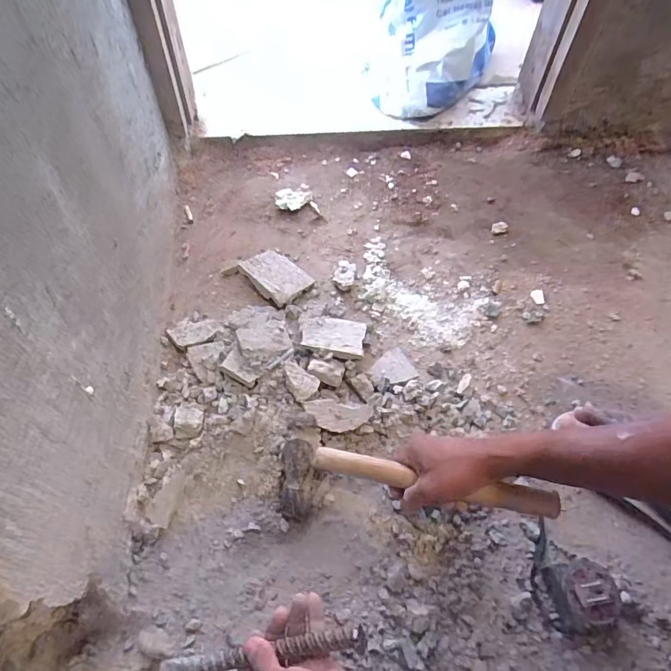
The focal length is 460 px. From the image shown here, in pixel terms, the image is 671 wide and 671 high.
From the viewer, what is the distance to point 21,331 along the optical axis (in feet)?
1.154

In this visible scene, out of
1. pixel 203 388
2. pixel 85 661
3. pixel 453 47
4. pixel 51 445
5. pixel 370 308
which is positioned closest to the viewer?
pixel 51 445

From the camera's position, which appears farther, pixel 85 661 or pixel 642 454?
pixel 85 661

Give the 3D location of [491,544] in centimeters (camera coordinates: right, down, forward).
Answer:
(18.5, 24.8, 54.8)

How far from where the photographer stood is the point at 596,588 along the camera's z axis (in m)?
0.492

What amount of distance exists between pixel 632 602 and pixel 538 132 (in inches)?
33.71

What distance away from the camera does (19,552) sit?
327mm

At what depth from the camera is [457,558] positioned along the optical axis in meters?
0.537

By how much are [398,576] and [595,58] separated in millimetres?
932

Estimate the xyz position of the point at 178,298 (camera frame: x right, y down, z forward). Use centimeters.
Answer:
(-25.2, -5.9, 74.3)

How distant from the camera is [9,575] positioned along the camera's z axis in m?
0.315

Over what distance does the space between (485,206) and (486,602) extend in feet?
2.200

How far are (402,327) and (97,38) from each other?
547 mm

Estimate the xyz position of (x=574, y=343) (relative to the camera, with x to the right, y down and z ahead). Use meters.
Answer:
(0.369, 0.012, 0.712)

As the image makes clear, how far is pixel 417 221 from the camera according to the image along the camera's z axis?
2.804 ft

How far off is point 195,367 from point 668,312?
2.453 feet

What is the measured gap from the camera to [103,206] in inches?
20.75

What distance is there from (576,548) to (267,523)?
0.367m

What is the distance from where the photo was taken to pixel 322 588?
0.525m

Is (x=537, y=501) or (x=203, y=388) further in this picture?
(x=203, y=388)

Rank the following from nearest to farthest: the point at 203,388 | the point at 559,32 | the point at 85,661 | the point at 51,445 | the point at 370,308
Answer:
1. the point at 51,445
2. the point at 85,661
3. the point at 203,388
4. the point at 370,308
5. the point at 559,32

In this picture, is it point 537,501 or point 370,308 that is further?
point 370,308

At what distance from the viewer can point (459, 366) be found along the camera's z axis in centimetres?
68.1
